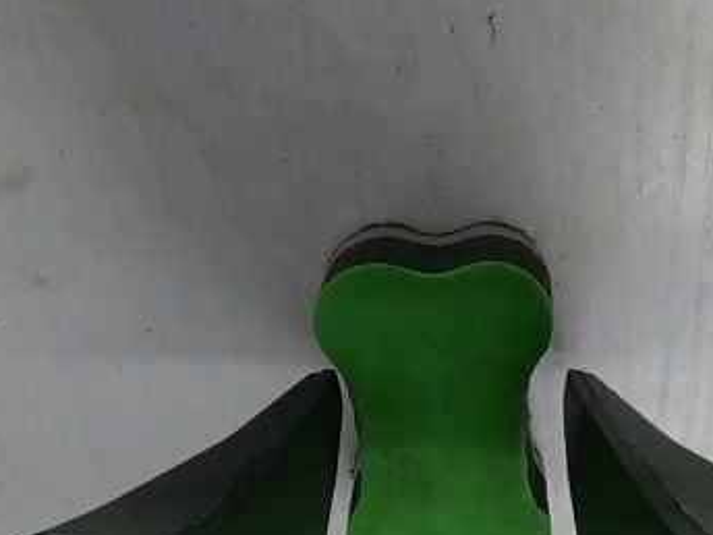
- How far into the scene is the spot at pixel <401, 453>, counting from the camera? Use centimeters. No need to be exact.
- Depth: 14 cm.
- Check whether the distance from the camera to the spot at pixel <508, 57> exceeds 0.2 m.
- no
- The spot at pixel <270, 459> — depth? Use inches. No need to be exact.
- 4 in.
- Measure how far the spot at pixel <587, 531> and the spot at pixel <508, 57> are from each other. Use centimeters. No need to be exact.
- Around 7 cm.
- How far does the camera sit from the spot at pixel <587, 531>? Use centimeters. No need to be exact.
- Depth: 12 cm.
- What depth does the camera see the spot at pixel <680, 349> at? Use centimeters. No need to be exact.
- I'd estimate 15 cm.
